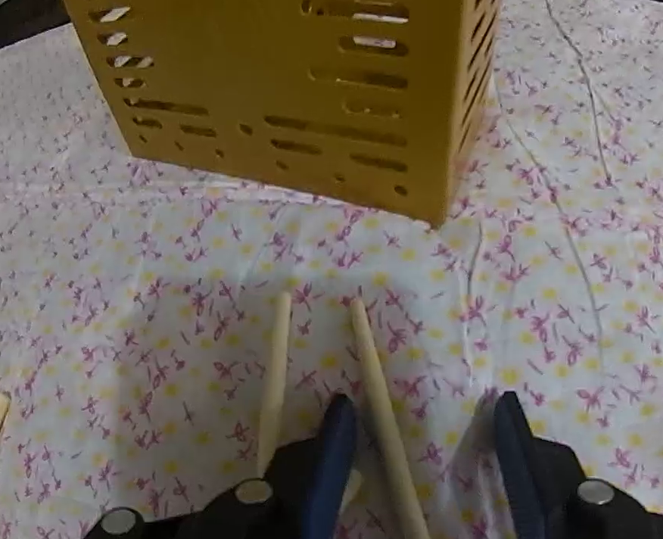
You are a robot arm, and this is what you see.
What distance separates the yellow utensil holder at pixel (300, 14) from the chopstick at pixel (399, 468)?
=> Around 123 millimeters.
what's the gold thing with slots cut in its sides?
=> It looks like a slotted holder or basket.
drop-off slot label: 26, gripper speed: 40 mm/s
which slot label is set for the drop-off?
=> The drop-off slot label is 26.
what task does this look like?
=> Probably picking up thin wooden sticks
Along the viewing direction, how far away is the yellow utensil holder at pixel (300, 14)?
=> Around 112 millimeters.
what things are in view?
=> Gold slotted container, thin wooden sticks, floral cloth, gripper jaws
